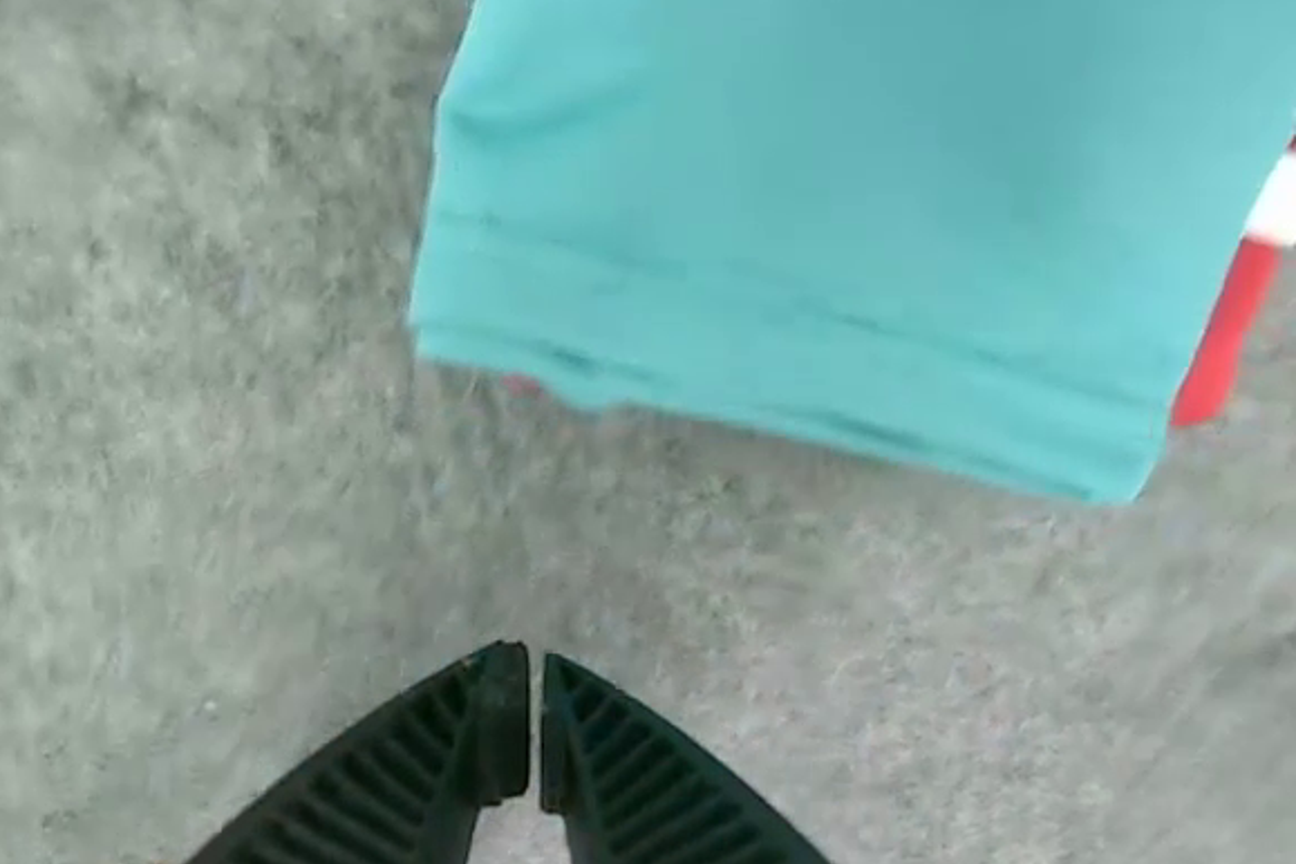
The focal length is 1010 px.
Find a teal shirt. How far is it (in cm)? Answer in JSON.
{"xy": [824, 200], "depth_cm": 17.3}
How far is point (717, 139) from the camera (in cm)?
17.1
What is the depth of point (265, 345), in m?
0.219
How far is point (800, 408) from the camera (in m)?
0.185
